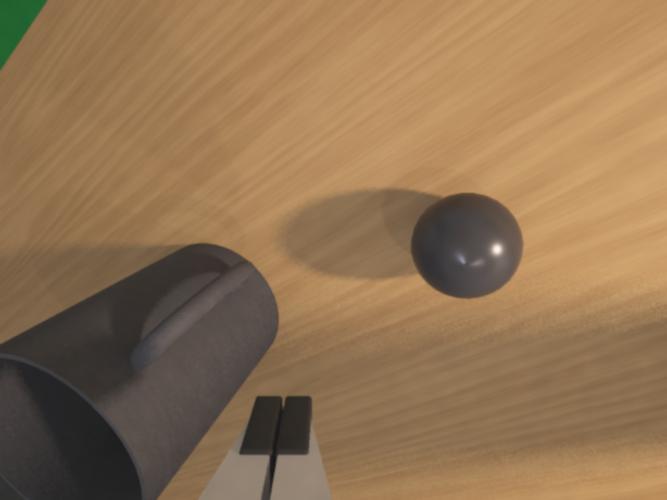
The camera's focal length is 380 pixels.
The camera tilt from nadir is 26°.
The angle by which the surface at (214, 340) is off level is 90°.
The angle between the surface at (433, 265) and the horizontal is 35°.
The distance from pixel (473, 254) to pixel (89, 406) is 23.3 cm.
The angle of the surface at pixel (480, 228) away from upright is 53°.
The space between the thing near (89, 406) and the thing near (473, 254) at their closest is 8.5 cm.
